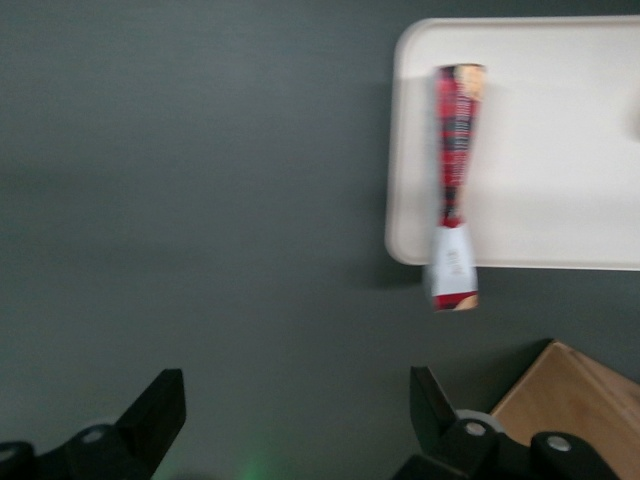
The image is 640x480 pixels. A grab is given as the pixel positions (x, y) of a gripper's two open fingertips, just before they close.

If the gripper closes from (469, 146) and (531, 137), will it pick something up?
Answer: No

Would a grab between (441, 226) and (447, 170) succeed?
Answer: No

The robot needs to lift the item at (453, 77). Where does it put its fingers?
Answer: [[426, 191], [464, 189]]

